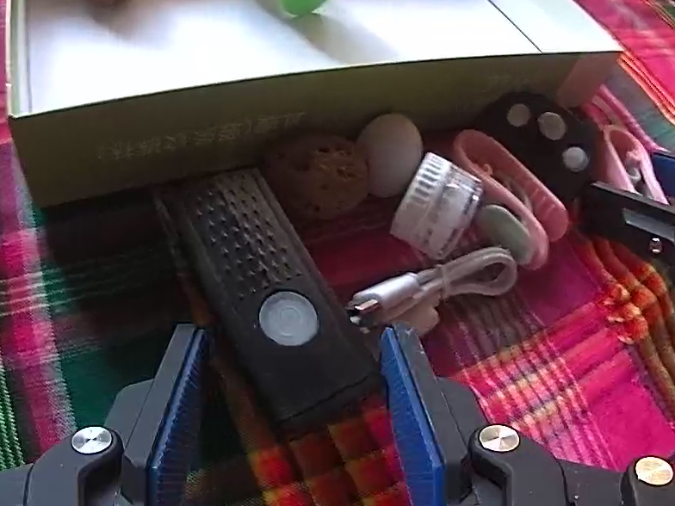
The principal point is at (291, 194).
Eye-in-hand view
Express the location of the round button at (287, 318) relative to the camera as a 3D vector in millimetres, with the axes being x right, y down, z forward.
[-2, 27, 122]
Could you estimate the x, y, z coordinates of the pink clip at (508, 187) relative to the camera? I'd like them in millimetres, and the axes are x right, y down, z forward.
[70, -5, 164]
